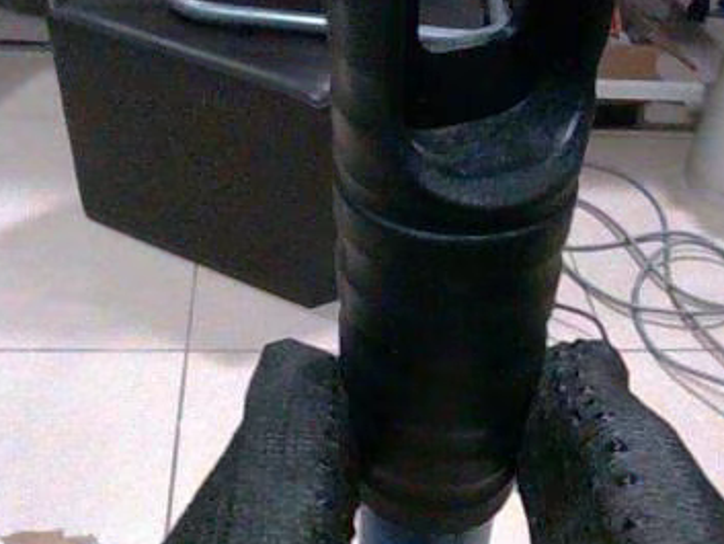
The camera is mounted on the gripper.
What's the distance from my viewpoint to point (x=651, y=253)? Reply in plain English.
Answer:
1.210 m or so.
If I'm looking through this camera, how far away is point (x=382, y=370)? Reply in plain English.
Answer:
Its depth is about 0.085 m.
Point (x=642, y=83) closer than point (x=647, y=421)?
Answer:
No
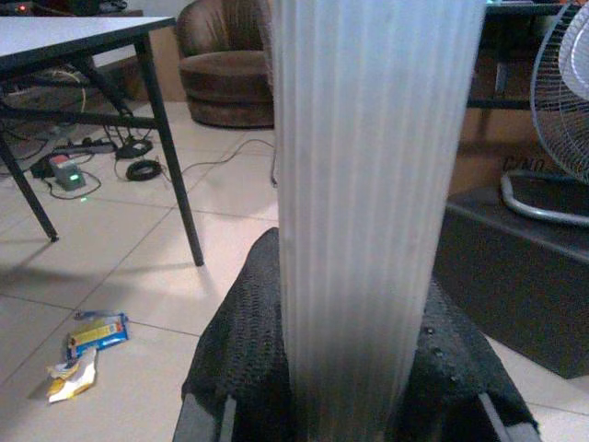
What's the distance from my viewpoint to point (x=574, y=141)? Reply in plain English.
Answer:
0.722 m or so.
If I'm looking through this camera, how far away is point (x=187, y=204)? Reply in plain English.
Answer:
Its depth is about 1.007 m.
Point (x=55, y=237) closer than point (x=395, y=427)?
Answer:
No
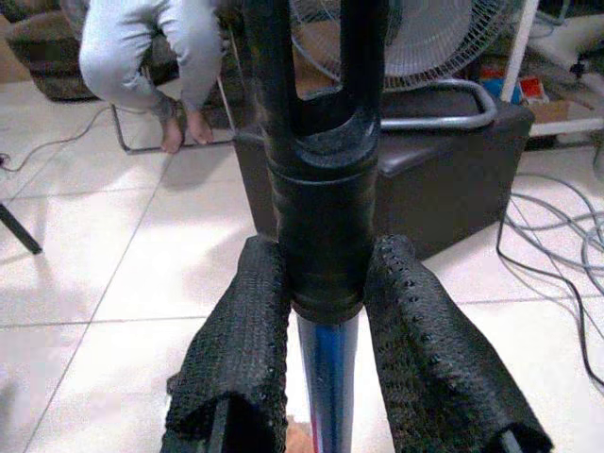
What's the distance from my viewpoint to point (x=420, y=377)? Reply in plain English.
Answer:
0.061 m or so.
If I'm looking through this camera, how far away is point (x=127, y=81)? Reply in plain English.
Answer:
Its depth is about 1.122 m.
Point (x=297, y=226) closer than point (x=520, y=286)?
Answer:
Yes
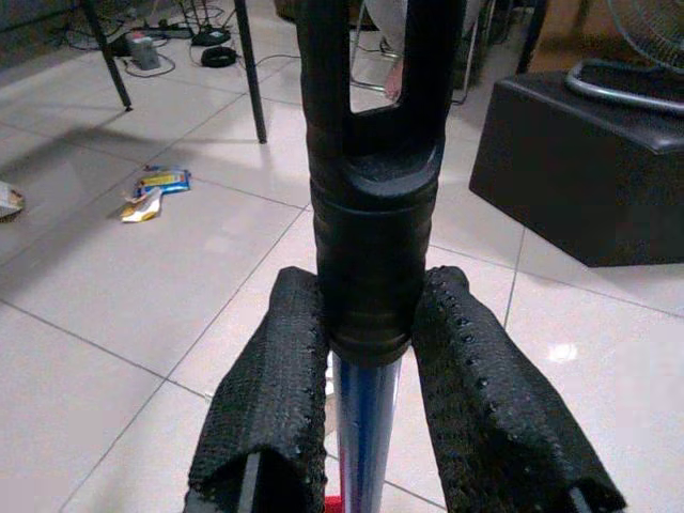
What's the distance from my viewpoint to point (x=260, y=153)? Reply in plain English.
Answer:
1.306 m or so.
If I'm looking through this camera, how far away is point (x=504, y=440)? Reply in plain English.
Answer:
Its depth is about 0.056 m.
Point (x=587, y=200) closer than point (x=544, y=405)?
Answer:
No
